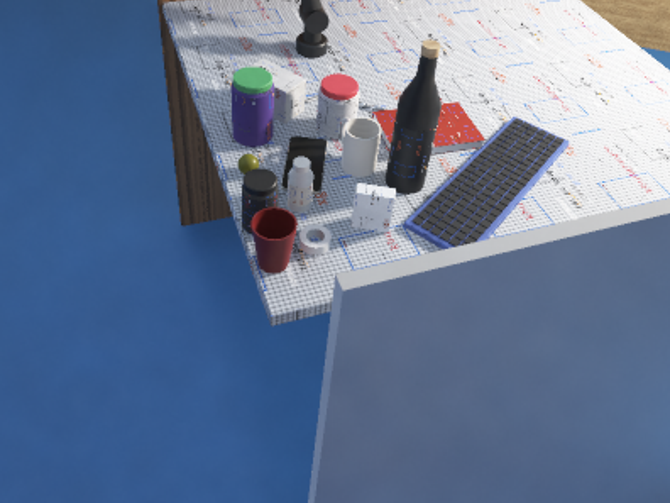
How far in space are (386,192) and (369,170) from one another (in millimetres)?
154

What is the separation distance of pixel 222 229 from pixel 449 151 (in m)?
1.145

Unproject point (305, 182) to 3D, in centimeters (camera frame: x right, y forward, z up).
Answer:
(-5.2, 116.6, 12.3)

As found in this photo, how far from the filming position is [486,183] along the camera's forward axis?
4.210 feet

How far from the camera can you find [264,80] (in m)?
1.240

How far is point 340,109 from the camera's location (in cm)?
130.1

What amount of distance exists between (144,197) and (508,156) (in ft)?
4.816

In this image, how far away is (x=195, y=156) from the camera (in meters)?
2.107

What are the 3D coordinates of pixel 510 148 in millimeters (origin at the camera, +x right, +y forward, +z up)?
(356, 1367, 213)

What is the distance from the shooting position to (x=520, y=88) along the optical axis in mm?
1542

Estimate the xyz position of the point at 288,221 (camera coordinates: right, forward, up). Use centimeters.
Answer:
(-7.6, 109.4, 5.2)

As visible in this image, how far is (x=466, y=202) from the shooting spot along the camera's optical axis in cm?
124.4

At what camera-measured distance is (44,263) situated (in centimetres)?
216.0

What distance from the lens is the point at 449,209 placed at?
1.229 m

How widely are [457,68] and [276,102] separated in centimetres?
48.7

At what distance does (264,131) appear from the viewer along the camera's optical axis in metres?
1.303
